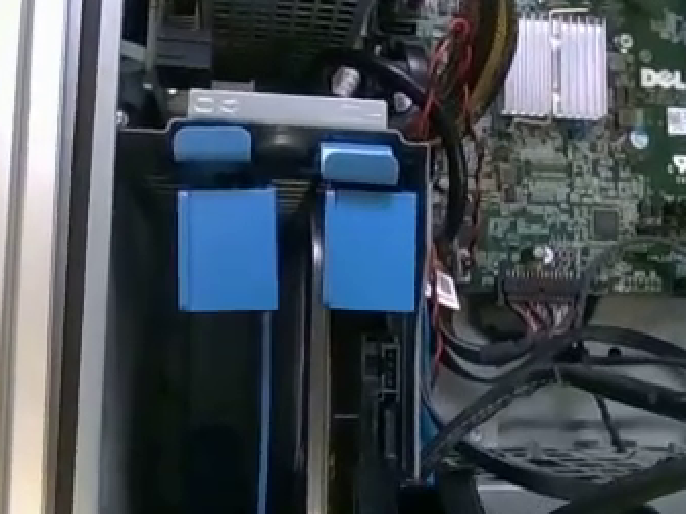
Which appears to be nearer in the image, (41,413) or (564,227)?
(41,413)

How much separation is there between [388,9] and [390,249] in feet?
0.58

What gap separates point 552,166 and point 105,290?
222mm

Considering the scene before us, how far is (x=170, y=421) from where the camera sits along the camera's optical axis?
0.29 meters

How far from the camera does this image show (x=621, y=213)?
333mm

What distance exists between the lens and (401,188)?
0.18 m

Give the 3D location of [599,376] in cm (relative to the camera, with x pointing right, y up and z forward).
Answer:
(10.1, -4.7, 31.9)

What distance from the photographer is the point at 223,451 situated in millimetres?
293

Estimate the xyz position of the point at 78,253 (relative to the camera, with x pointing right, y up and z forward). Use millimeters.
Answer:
(-51, 1, 157)

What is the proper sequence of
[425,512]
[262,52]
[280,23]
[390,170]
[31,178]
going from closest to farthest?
[425,512] → [390,170] → [280,23] → [262,52] → [31,178]

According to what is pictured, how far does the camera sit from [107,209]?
158 mm

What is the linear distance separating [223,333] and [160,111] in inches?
4.88

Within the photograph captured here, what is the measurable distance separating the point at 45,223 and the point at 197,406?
0.308ft

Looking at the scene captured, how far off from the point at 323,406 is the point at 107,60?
0.281ft

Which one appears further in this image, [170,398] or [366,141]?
[170,398]

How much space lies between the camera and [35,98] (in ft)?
1.05

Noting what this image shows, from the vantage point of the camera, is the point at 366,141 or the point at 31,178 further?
the point at 31,178

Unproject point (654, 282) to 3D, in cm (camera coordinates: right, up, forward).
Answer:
(12.9, -1.1, 33.3)

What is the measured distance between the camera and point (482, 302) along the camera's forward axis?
0.32 m

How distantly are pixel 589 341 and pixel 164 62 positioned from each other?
0.718 ft

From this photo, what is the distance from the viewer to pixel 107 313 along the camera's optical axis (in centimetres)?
15.8

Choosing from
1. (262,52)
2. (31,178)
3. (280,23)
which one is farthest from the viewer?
(31,178)

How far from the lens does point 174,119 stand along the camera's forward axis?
0.18 m
